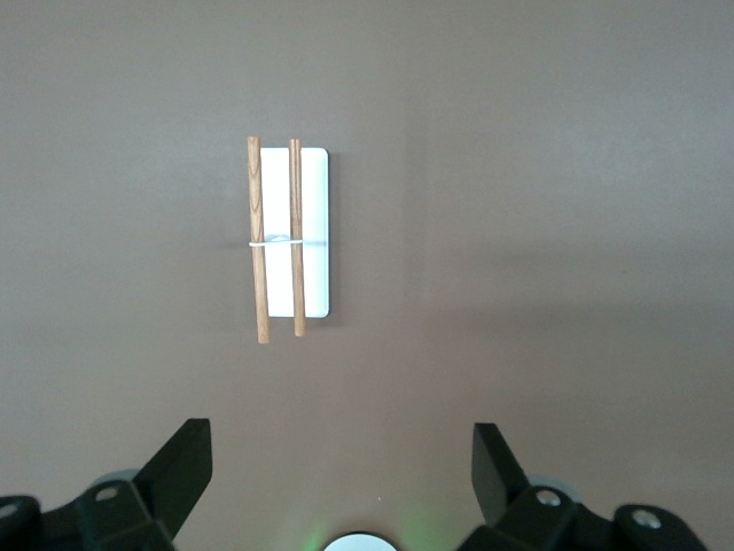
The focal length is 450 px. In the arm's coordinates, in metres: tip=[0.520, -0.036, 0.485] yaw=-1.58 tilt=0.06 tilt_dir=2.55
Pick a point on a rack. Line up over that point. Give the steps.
Rack: pixel (294, 234)
Where the gripper would land: (375, 275)
Error right in the picture ≈ -0.098 m
Error up in the picture ≈ 0.065 m
Picture right, in the arm's axes = (cos(yaw), sin(yaw)) = (cos(-1.58), sin(-1.58)) = (-0.009, -1.000)
Picture up, in the arm's axes = (-sin(yaw), cos(yaw)) = (1.000, -0.009)
Move = error right · picture right + error up · picture up = -0.098 · (-0.009, -1.000) + 0.065 · (1.000, -0.009) = (0.066, 0.097) m
New position = tip + move = (0.520, -0.036) + (0.066, 0.097) = (0.586, 0.061) m
Length of the move = √(0.066² + 0.097²) = 0.117 m
Lined up before moving (within 0.02 m)? 0.117 ≥ 0.02, so no
